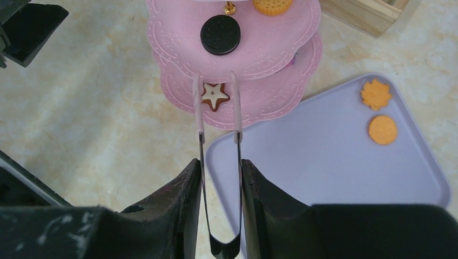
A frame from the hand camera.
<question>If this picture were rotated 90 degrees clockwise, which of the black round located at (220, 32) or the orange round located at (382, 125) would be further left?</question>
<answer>the orange round</answer>
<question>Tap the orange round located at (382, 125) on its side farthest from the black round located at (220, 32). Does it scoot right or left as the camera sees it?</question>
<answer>left</answer>
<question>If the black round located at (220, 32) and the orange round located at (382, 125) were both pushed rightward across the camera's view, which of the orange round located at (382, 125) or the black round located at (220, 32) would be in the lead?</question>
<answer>the orange round</answer>
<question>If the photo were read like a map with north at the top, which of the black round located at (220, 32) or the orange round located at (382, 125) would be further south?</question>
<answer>the orange round</answer>
